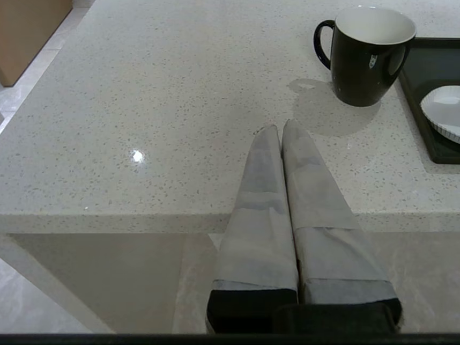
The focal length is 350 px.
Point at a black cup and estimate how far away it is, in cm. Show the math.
Pixel: (363, 54)
Endpoints: (339, 99), (376, 7)
Apparent span = √((376 − 339)² + (99 − 7)²) = 99 px
Real span ≈ 11.8 cm
Distance = focal length × real span / apparent span = 350 × 11.8 / 99 = 41.7 cm
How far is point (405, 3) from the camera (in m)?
0.633
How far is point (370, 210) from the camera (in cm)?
33.9
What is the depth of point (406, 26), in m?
0.402
